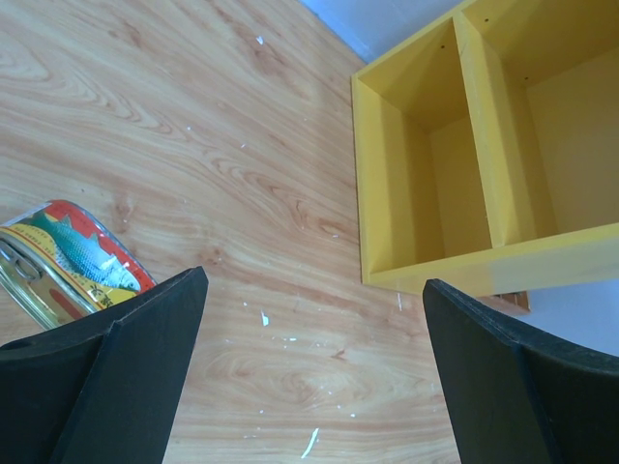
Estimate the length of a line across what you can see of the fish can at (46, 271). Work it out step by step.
Actual span ~ 8.2 cm
Opposite edges: (6, 290), (116, 238)
Span in pixels = sqrt((116 - 6)**2 + (290 - 238)**2) = 122 px
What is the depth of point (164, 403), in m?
0.110
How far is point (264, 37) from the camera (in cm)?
49.3
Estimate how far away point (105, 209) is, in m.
0.303
